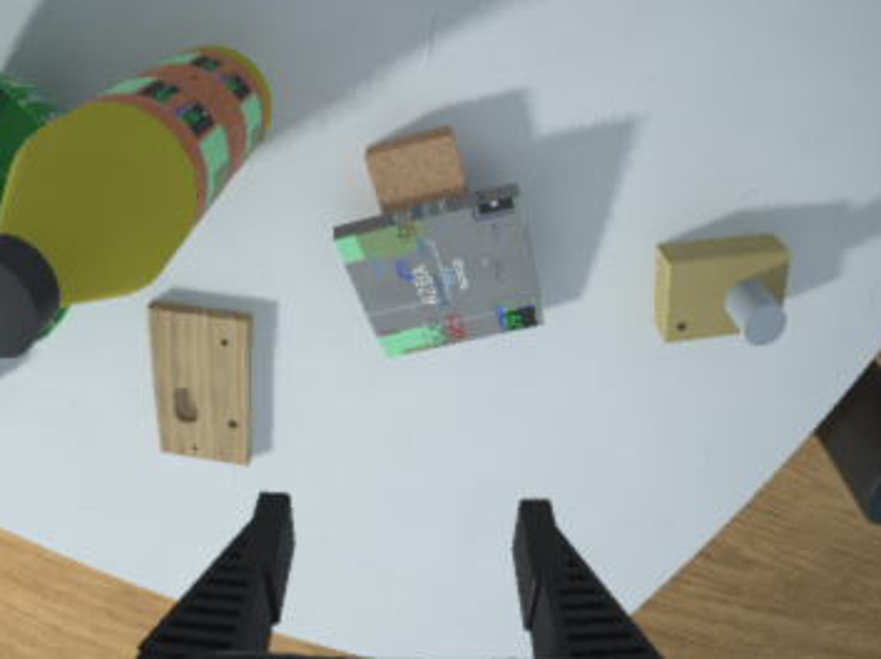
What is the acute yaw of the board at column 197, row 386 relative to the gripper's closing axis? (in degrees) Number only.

83

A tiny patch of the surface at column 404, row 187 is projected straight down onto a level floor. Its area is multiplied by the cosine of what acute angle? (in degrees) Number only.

0

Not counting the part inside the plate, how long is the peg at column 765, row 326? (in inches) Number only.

1

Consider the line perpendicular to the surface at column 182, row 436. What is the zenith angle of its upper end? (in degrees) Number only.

1

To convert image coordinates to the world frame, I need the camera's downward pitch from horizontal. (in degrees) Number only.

58

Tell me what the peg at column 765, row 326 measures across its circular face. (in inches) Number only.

1

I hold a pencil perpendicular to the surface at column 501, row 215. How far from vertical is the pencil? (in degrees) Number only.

13

